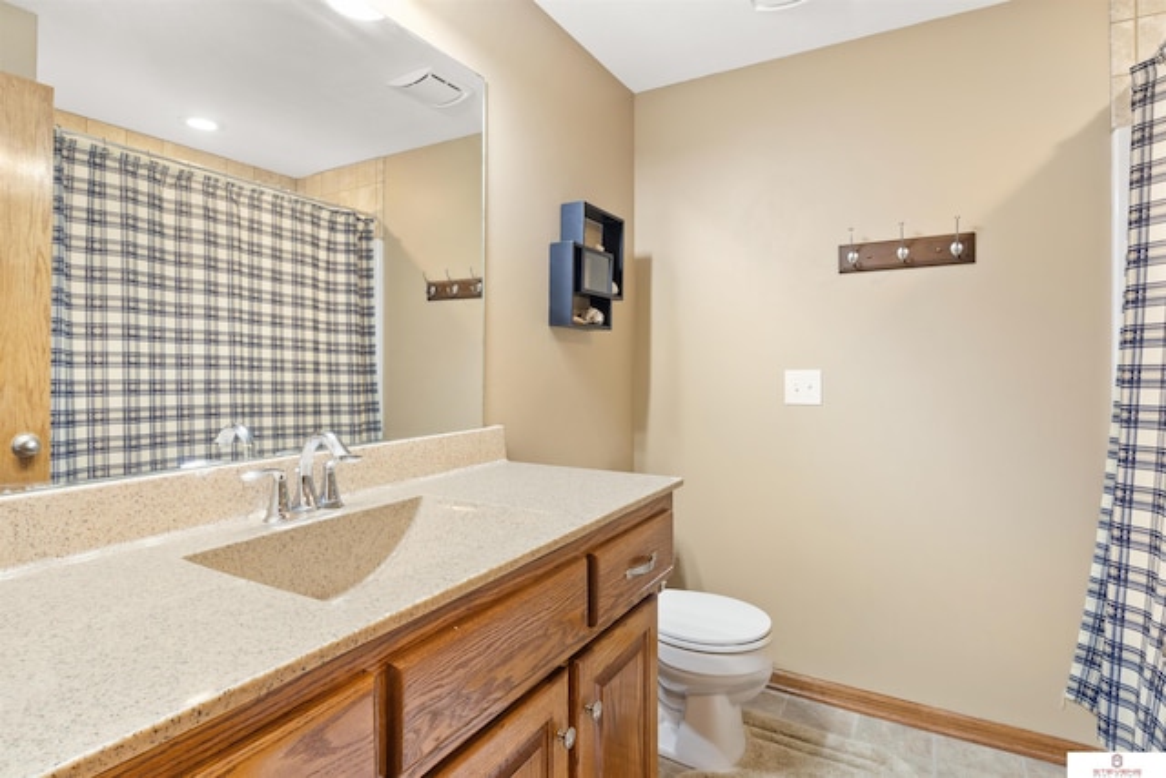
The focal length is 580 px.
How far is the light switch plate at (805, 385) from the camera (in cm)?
210.1
